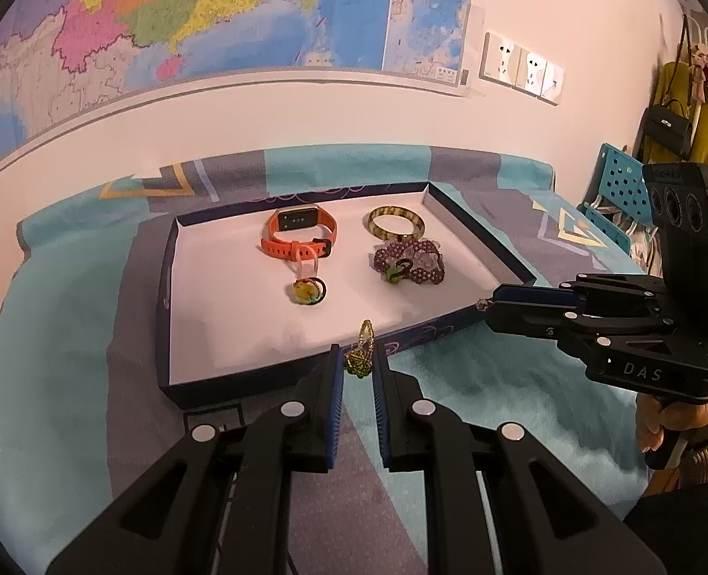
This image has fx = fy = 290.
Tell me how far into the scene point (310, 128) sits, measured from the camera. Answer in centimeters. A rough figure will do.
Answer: 35
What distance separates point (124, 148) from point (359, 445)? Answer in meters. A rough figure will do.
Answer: 0.42
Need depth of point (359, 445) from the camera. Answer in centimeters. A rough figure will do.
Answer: 15
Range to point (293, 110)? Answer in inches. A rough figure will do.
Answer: 13
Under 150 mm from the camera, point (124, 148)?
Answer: No.
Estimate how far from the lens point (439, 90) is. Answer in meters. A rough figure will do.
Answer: 0.36
